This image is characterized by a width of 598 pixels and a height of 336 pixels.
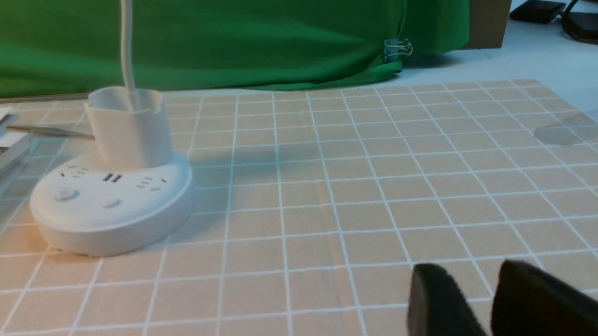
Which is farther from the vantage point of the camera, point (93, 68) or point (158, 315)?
point (93, 68)

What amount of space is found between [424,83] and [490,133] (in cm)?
15.8

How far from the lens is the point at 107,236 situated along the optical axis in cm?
34.5

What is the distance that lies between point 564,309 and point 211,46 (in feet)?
1.92

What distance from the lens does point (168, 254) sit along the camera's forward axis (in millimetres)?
357

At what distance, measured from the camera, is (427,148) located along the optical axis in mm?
496

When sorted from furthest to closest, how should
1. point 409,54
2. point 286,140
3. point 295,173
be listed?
1. point 409,54
2. point 286,140
3. point 295,173

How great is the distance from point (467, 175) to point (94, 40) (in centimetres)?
49.6

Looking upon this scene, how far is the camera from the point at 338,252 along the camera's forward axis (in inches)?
14.14

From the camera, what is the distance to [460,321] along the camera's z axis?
8.9cm

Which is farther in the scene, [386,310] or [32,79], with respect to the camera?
[32,79]

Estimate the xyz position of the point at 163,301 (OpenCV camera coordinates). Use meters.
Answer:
(-0.096, 0.095, 0.318)

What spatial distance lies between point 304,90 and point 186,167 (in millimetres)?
267

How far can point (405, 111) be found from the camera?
575 mm

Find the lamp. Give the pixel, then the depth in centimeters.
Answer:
(112,205), 36.0 centimeters

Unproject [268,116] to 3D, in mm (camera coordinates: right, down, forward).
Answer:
(-39, -64, 562)

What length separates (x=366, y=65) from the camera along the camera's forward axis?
2.167ft

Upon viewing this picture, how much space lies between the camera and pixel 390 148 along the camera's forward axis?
0.50m
